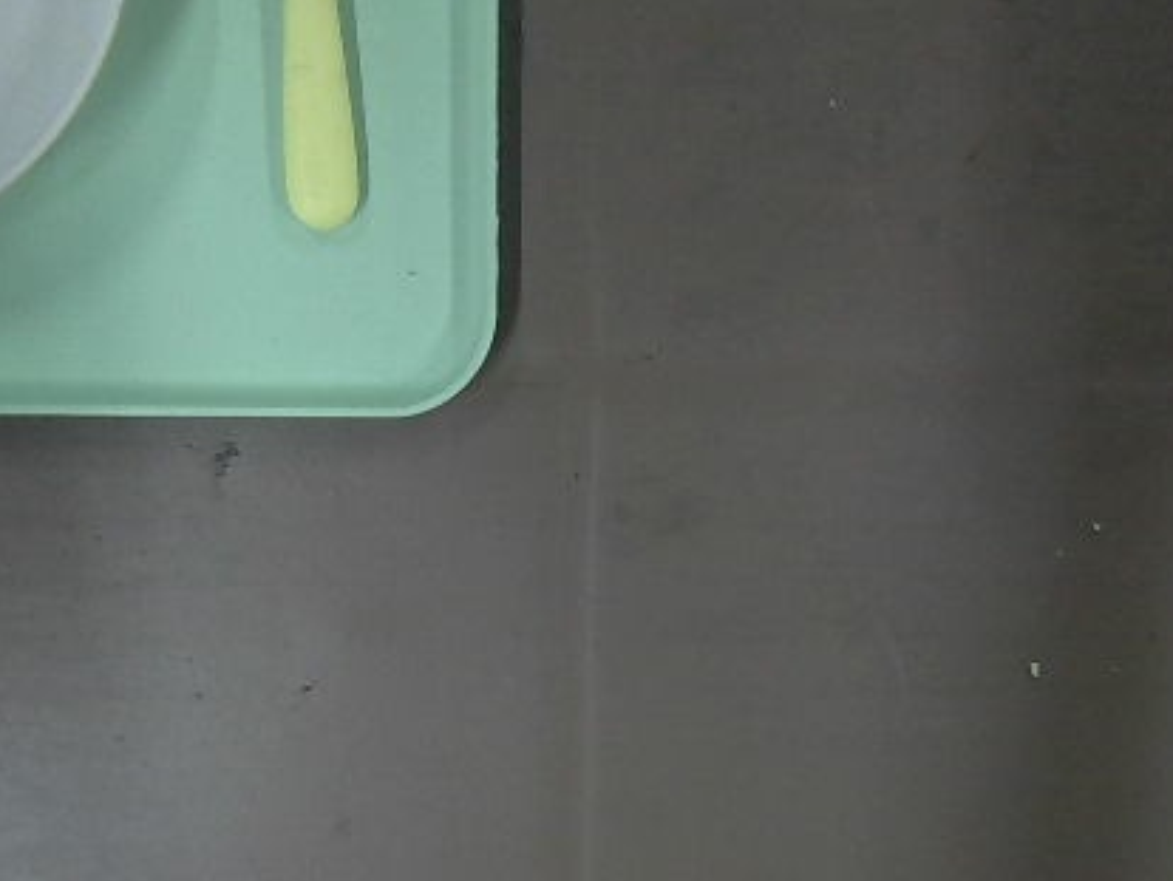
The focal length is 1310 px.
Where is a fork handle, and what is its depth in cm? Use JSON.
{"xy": [315, 94], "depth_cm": 40.0}
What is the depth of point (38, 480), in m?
0.431
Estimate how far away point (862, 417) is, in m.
0.435
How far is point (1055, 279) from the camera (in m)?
0.426
